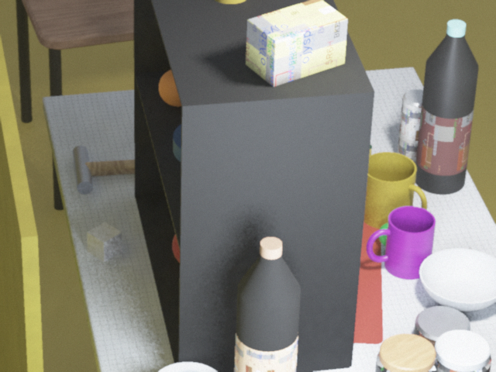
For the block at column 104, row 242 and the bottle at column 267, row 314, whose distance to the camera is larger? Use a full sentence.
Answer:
Looking at the block at column 104, row 242 and the bottle at column 267, row 314, the one further back is the block.
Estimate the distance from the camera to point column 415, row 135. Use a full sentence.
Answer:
The distance between the lens and point column 415, row 135 is 10.6 feet.
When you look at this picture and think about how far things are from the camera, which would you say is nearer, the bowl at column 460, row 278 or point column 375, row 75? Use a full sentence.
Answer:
Of the bowl at column 460, row 278 and point column 375, row 75, the one in front from the camera's view is the bowl at column 460, row 278.
